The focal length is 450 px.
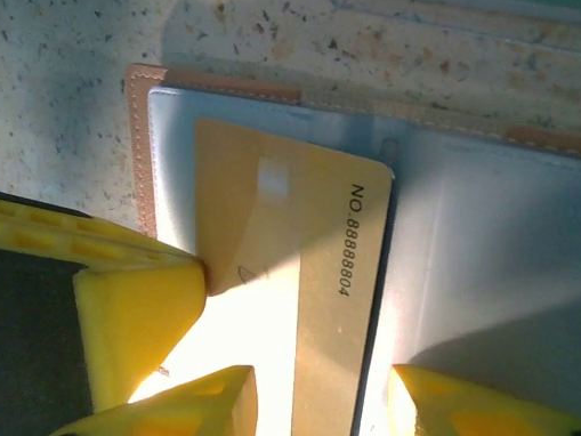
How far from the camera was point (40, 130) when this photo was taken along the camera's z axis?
178 millimetres

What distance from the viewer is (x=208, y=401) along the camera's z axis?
7.4 centimetres

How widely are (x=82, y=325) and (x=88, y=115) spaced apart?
91 millimetres

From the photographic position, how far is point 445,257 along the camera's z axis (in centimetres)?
8.3

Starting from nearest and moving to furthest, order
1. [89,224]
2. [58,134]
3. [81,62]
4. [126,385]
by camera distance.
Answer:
1. [126,385]
2. [89,224]
3. [81,62]
4. [58,134]

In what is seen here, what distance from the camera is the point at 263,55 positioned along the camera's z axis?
10.4 centimetres

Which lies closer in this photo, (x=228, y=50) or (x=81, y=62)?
(x=228, y=50)

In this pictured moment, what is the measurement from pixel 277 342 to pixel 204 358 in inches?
1.48

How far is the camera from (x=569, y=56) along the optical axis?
6.8 centimetres

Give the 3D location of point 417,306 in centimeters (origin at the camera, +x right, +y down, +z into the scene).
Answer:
(2.6, 1.8, 8.8)

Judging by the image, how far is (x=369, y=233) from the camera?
0.088m

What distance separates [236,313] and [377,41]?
76 mm

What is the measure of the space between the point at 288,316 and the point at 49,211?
6.8 centimetres

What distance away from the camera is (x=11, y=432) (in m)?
0.088

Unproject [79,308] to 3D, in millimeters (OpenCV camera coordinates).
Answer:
(-40, 17, 88)

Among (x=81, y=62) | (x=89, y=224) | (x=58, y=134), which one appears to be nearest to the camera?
(x=89, y=224)

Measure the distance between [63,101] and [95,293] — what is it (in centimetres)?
10.2

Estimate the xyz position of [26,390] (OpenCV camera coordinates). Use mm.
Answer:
(-50, 33, 87)

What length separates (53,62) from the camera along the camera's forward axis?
15.9 cm

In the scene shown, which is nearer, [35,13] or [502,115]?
[502,115]

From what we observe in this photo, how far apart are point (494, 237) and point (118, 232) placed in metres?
0.093

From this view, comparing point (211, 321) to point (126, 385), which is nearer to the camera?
point (126, 385)

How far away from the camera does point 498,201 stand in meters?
0.075
